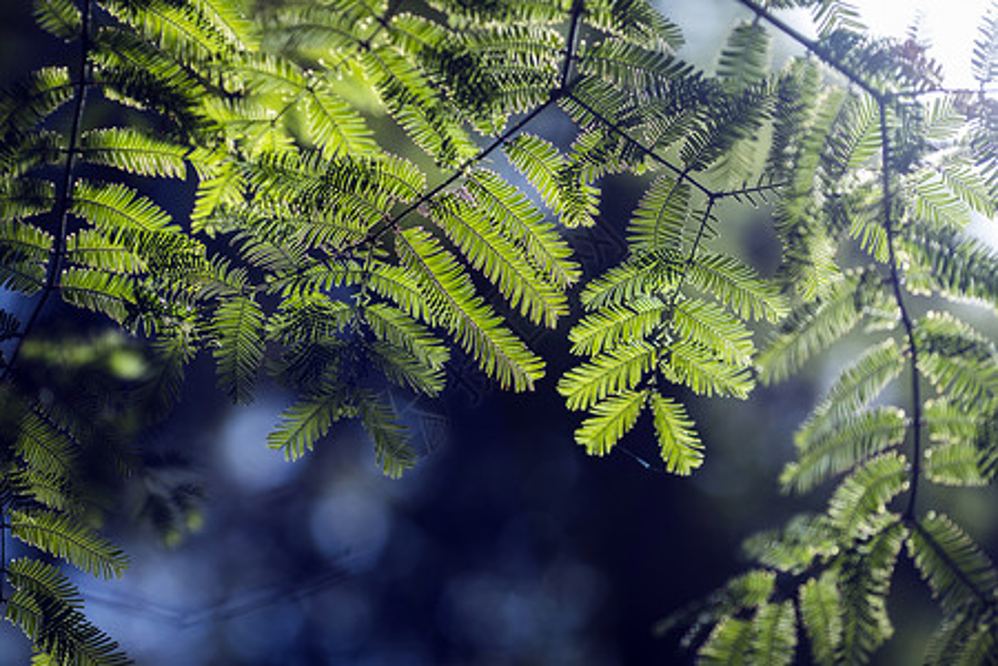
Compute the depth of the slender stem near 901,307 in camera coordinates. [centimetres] 34.5cm
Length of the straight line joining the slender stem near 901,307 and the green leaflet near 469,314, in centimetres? 18.1cm
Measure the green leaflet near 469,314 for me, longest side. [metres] 0.089m
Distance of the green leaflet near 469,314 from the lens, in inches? 14.7in
